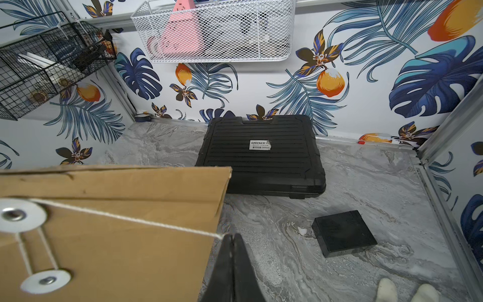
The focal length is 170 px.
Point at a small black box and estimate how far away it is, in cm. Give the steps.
Location: (344, 233)
Edge pixels: (317, 239), (368, 228)
Size in the image = √((368 − 317)² + (239 − 228)²) = 52 px
Physical size ≈ 11.1 cm
Distance = focal length × physical size ÷ size in the image = 170 × 11.1 ÷ 52 = 36.3 cm
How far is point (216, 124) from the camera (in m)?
0.64
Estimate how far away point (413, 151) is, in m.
0.55
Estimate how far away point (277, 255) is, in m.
0.40
